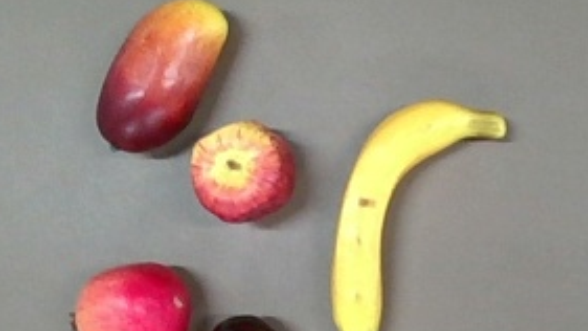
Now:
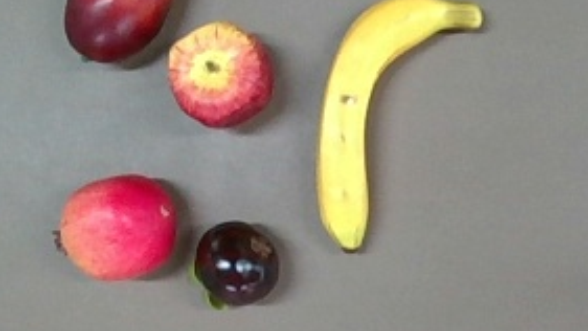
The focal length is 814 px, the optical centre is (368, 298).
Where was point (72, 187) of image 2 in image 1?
[92, 271]
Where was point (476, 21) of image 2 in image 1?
[499, 132]
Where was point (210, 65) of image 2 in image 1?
[231, 164]
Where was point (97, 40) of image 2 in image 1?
[126, 132]
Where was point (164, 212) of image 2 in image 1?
[177, 303]
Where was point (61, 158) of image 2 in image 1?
[85, 240]
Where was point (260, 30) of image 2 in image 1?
[287, 128]
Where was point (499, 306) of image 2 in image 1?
out of view
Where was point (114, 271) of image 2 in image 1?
out of view
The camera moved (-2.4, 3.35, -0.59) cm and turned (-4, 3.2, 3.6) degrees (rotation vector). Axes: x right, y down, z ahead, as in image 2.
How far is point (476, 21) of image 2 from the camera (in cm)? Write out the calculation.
In image 1: (499, 132)
Lens distortion: small
With the camera's turn undone = (499, 132) rotated by (4, -3.2, -3.6) degrees = (442, 67)
Parallax in y = 67 - 21 = 46 px
Pixels from centre = 67 - 298 = -231 px
Depth = (focal length * move down - pixels from centre * move ahead) / parallax = (814 * 3.35 - (-231) * (-0.59)) / 46 = (2726.9 - 136.29) / 46 = 2590.61 / 46 = 56.3 cm
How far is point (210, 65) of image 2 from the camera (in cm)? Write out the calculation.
In image 1: (231, 164)
Lens distortion: small
With the camera's turn undone = (231, 164) rotated by (4, -3.2, -3.6) degrees = (171, 114)
Parallax in y = 114 - 65 = 49 px
Pixels from centre = 114 - 298 = -184 px
Depth = (focal length * move down - pixels from centre * move ahead) / parallax = (814 * 3.35 - (-184) * (-0.59)) / 49 = (2726.9 - 108.56) / 49 = 2618.34 / 49 = 53.4 cm
